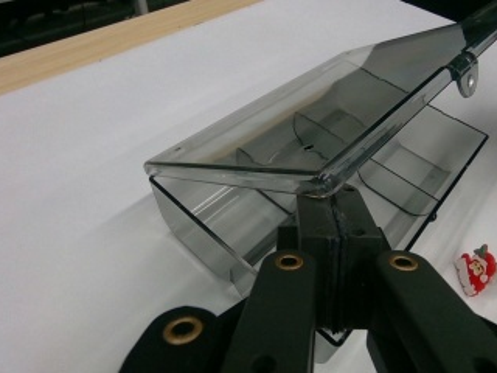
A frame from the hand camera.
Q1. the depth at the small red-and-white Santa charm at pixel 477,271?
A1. roughly 0.19 meters

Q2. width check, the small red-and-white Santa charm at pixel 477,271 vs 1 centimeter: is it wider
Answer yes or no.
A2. yes

